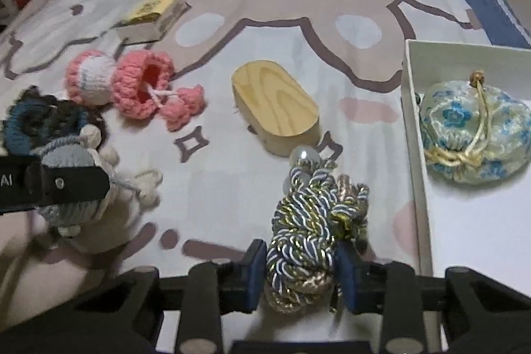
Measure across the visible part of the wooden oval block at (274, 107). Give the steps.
Physical size ≈ 4.8 cm
Edge pixels: (249, 125), (303, 88)
Size in pixels = √((303 - 249)² + (125 - 88)²) = 65 px
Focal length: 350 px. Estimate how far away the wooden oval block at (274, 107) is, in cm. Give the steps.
Distance = focal length · physical size / size in pixels = 350 · 4.8 / 65 = 25.8 cm
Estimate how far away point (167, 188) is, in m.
0.226
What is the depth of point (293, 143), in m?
0.234
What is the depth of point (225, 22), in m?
0.347
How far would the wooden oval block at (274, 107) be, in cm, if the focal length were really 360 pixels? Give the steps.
Distance = focal length · physical size / size in pixels = 360 · 4.8 / 65 = 26.6 cm
